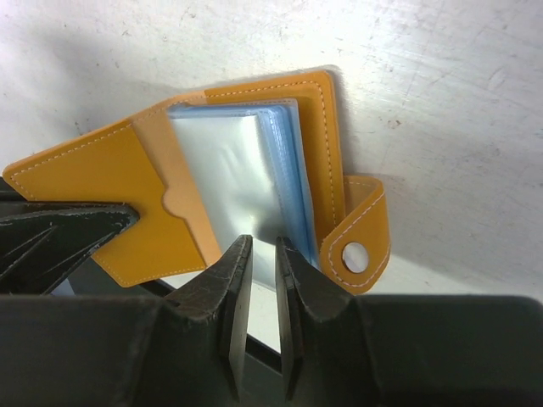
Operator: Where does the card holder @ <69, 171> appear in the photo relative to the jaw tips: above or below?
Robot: above
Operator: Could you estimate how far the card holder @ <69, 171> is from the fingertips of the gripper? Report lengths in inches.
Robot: ~3.7 in
